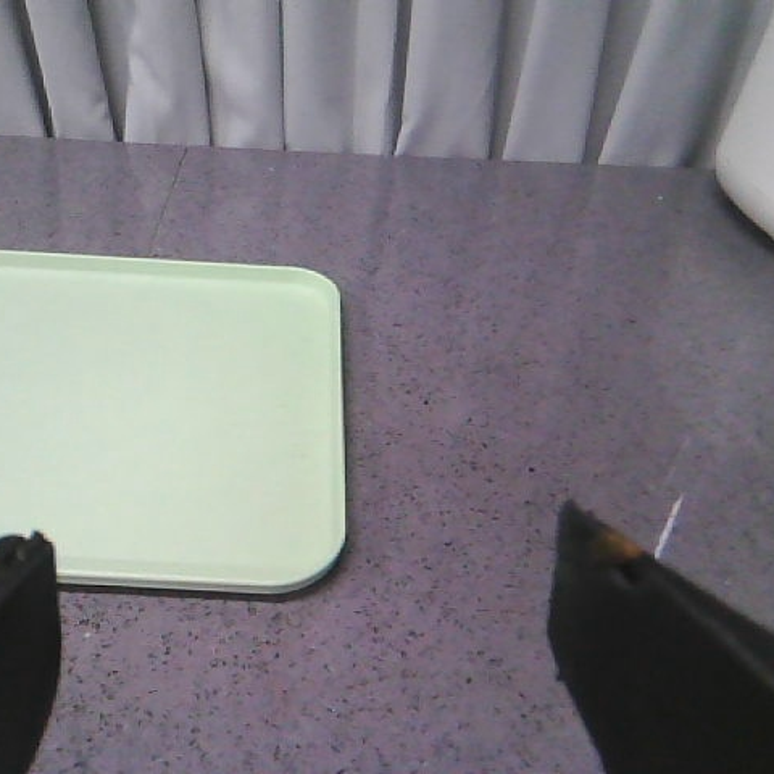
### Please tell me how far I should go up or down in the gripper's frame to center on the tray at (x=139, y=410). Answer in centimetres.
down by 10.2 cm

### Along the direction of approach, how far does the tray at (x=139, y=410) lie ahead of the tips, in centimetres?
29.9 cm

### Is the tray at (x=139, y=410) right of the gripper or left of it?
left

